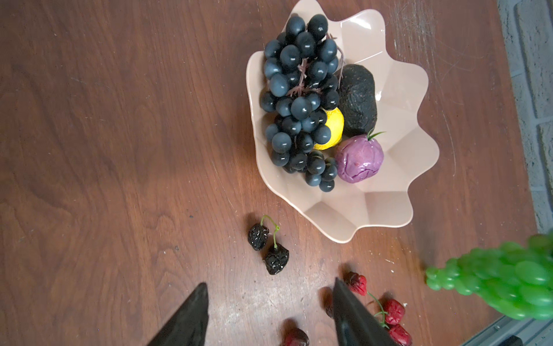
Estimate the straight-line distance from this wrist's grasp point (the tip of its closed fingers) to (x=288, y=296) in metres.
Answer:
0.18

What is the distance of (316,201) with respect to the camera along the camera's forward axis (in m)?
0.23

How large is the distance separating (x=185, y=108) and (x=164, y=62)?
0.05m

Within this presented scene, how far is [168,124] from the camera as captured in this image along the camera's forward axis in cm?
21.8

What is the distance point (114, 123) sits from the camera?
203 millimetres

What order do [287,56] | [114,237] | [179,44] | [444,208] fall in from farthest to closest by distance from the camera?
[444,208] → [179,44] → [114,237] → [287,56]

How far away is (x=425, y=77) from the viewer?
0.27 m

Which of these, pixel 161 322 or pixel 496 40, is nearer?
pixel 161 322

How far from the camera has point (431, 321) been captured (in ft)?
1.05

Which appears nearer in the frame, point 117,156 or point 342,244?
point 117,156

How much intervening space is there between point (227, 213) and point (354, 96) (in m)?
0.20

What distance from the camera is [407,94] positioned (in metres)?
0.28

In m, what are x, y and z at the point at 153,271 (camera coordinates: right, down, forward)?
(-0.125, 0.090, 0.203)

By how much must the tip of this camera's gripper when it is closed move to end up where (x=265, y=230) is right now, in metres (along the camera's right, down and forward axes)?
(-0.007, 0.005, 0.130)

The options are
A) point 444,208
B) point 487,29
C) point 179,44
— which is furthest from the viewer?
point 487,29

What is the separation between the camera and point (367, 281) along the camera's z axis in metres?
0.28

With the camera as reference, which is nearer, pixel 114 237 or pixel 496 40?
pixel 114 237

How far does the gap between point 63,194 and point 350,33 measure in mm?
375

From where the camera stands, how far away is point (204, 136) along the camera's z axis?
0.23m

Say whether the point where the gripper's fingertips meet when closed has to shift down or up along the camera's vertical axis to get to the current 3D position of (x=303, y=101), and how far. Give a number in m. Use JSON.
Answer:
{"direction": "up", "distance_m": 0.116}

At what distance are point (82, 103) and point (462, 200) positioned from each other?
58.8 cm

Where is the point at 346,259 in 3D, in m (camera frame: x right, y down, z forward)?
(0.107, 0.107, 0.277)

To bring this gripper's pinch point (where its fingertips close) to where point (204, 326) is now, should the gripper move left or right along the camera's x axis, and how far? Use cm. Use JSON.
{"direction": "left", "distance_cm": 2.9}

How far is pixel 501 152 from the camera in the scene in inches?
16.56

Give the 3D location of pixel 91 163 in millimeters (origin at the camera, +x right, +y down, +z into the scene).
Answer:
(-181, -15, 194)

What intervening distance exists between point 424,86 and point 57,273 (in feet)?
1.54

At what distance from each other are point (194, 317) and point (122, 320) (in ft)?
0.61
